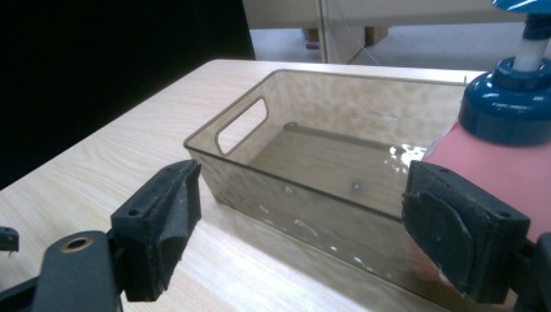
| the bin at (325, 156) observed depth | 31.6 centimetres |
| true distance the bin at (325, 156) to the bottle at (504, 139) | 20.3 centimetres |
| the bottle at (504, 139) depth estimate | 11.7 centimetres |
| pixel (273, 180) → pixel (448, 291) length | 12.6 centimetres |
